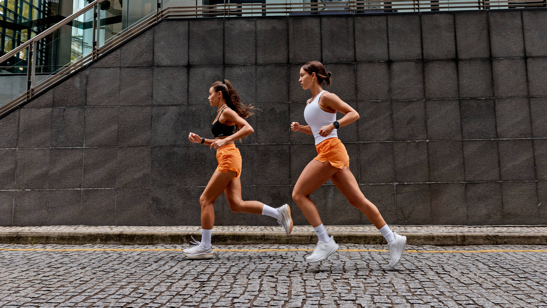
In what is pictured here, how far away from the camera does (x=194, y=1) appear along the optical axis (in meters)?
7.81

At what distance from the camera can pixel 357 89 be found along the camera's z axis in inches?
281

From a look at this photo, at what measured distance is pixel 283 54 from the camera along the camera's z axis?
7273 mm

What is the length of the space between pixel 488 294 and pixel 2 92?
8596 millimetres

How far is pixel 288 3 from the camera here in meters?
7.64

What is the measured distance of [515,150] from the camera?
6.82m

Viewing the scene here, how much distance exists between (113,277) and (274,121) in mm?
4316

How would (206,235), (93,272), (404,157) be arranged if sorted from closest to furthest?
(93,272), (206,235), (404,157)

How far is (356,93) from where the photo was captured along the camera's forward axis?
281 inches

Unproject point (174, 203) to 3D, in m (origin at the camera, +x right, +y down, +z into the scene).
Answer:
(-1.84, 0.92, 6.93)

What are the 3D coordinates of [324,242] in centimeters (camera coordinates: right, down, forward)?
(51, 88, 369)

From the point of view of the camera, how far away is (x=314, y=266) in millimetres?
3816

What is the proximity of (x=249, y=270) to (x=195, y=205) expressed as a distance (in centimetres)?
345

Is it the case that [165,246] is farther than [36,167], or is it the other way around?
[36,167]

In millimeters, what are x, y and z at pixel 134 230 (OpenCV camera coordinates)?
(-2235, 1228, 5969)

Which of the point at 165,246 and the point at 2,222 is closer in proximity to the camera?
the point at 165,246

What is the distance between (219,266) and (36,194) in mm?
5041

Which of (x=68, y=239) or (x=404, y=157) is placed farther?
(x=404, y=157)

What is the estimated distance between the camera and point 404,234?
553 centimetres

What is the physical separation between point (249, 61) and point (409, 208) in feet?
13.5

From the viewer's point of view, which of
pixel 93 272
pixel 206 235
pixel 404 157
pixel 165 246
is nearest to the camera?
pixel 93 272

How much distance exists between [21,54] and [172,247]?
5449 millimetres

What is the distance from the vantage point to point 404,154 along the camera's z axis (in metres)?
6.91
